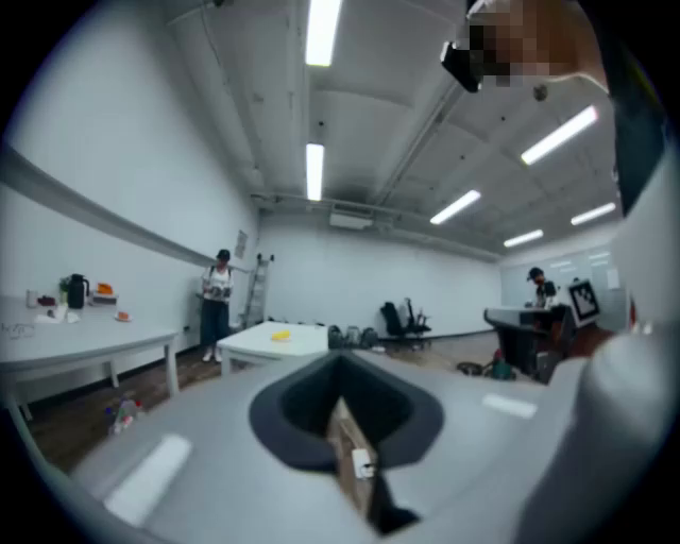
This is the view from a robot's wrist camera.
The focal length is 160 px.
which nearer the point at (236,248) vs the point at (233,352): the point at (233,352)
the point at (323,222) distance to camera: 4.1 m
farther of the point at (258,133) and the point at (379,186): the point at (379,186)
